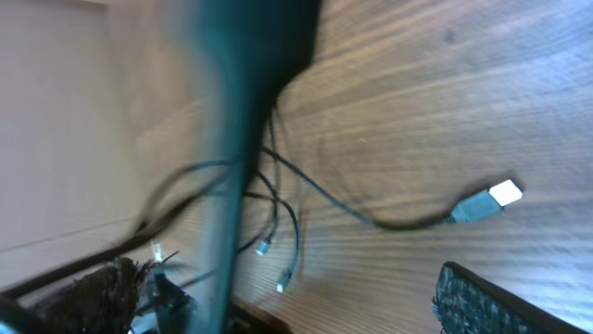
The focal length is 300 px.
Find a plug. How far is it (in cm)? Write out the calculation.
Location: (485, 203)
Edge pixels: (452, 218), (518, 189)
Apparent size = √((518 - 452)² + (218 - 189)²) = 72 px
Actual size ≈ 4.4 cm
Depth = focal length · actual size / apparent size = 300 · 4.4 / 72 = 18.3 cm
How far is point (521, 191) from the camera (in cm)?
17.5
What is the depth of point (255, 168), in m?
0.394
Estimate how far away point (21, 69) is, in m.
0.750
